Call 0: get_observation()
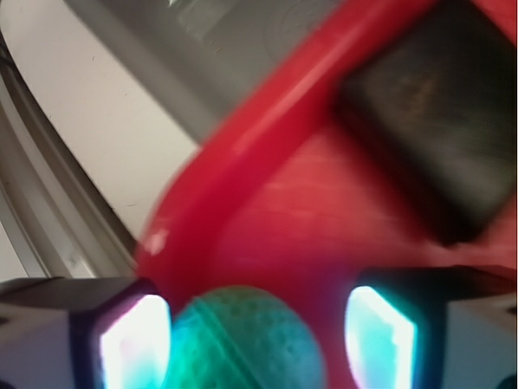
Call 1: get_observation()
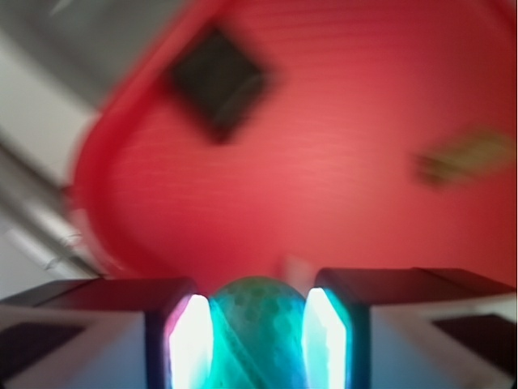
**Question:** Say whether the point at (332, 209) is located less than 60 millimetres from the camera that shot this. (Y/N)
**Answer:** N

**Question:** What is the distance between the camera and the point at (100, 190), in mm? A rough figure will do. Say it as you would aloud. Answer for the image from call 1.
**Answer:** One hundred fifty millimetres

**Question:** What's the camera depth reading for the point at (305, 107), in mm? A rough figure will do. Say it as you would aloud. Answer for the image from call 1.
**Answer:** One hundred fifty-two millimetres

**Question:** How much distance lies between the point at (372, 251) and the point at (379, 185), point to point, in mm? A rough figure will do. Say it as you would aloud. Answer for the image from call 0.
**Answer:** Twenty-one millimetres

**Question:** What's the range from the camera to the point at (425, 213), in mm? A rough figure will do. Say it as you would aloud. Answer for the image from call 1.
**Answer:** One hundred fifty-seven millimetres

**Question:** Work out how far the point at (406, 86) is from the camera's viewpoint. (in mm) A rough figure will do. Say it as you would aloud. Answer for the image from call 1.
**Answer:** One hundred fifty-one millimetres

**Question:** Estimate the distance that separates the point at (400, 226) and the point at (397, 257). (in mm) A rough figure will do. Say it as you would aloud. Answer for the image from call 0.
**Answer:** Nine millimetres

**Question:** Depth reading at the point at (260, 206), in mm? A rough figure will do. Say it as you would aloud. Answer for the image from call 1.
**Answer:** One hundred fifty-five millimetres

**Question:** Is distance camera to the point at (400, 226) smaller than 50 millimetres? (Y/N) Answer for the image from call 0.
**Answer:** N

